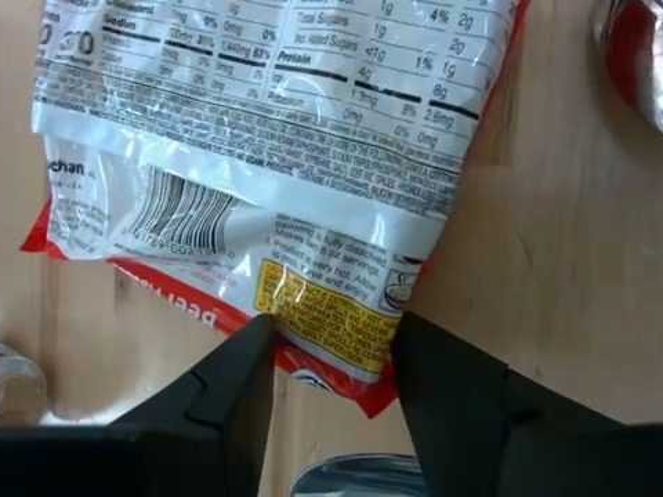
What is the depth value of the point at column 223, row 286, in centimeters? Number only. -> 10.7
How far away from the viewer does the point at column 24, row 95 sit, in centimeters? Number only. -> 18.0
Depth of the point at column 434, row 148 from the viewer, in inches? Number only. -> 3.6
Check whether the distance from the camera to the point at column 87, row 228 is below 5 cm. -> no
